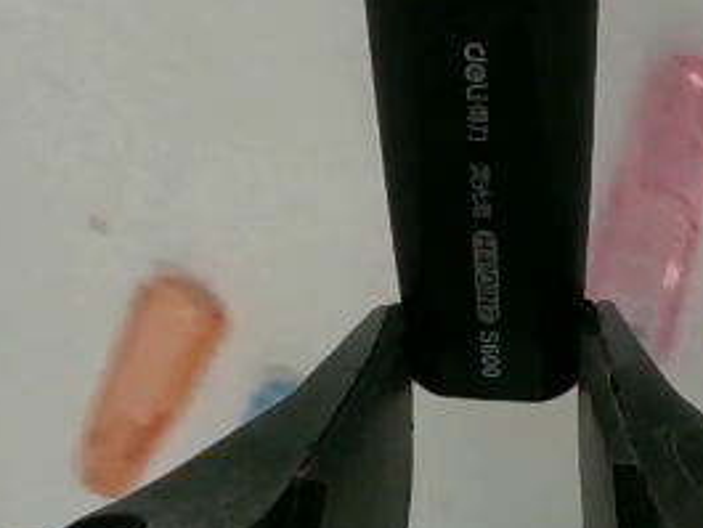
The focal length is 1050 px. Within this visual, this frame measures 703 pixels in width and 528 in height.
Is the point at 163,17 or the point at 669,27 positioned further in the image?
the point at 163,17

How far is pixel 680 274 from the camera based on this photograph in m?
0.28

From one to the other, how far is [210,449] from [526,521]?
241mm

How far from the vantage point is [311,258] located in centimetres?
33.0

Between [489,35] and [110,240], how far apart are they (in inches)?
10.24

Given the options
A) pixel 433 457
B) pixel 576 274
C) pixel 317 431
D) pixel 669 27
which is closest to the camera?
pixel 317 431

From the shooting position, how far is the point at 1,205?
1.235 feet

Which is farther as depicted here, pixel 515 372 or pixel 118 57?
pixel 118 57

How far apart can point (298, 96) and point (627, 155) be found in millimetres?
101

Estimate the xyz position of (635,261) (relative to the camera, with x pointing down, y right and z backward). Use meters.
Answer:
(-0.001, 0.078, -0.281)

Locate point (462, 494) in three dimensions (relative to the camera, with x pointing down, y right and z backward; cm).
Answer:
(7.1, 3.5, -32.9)

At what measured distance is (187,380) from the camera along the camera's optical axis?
0.36 meters

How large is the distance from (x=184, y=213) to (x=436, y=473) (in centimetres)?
11.4

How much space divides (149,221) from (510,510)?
0.15m

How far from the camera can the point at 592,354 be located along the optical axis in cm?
11.9

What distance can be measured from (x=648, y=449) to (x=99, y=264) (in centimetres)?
29.6

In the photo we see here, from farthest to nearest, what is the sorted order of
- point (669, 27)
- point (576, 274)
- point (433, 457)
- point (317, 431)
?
point (433, 457) → point (669, 27) → point (576, 274) → point (317, 431)

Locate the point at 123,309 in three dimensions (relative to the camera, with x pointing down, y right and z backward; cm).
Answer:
(1.4, -7.4, -36.6)

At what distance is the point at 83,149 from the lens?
356 mm

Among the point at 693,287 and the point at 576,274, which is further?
the point at 693,287

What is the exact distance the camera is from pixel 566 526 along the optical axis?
1.037 feet

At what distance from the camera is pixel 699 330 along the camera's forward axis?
282mm

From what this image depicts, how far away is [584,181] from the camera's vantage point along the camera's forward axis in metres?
0.13
